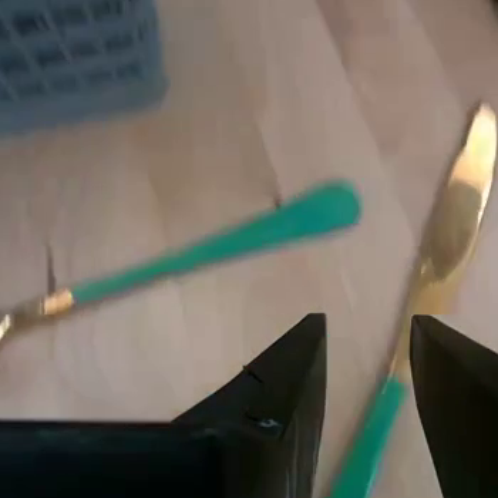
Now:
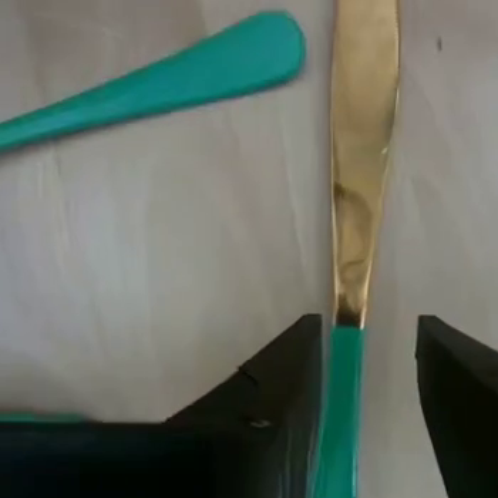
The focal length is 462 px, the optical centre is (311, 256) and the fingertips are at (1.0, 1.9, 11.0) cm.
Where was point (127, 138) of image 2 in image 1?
[228, 272]
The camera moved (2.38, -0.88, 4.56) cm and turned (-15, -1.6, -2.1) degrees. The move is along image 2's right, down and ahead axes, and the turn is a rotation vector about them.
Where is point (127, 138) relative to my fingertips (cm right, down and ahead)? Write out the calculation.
In image 1: (228, 272)
Lens distortion: small
Without the rotation = (228, 272) rotated by (15, 1.6, 2.1) degrees = (241, 146)
Shift in x = 241 - 127 = 114 px
Pixels from centre = 241 - 311 = -70 px
Depth = (focal length * move right - pixels from centre * move ahead) / shift = (462 * 2.38 - (-70) * 4.56) / 114 = (1099.56 - (-319.2)) / 114 = 1418.76 / 114 = 12.4 cm
Right of the camera = (x - centre x) * depth / focal length = (127 - 311) * 12.4 / 462 = -4.9 cm
Down from the camera = (y - centre y) * depth / focal length = (138 - 256) * 12.4 / 462 = -3.2 cm
Offset = (right, down, depth) - fingertips = (-4.9, -3.2, 12.4) - (1.0, 1.9, 11.0) = (-5.9, -5.1, 1.4) cm
Between the fingers? no
